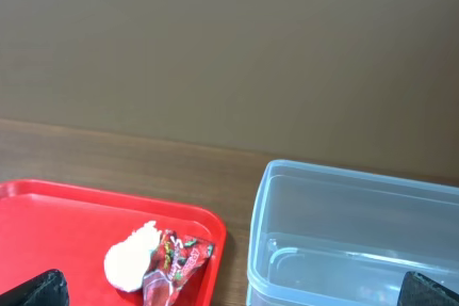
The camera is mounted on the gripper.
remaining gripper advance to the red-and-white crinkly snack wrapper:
211 mm.
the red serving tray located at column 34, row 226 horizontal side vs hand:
Left.
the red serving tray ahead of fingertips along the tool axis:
250 mm.
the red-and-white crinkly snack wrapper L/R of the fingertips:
Left.
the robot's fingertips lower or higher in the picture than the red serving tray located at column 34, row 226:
Lower.
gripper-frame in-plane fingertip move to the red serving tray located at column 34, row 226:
227 mm left / 158 mm down.
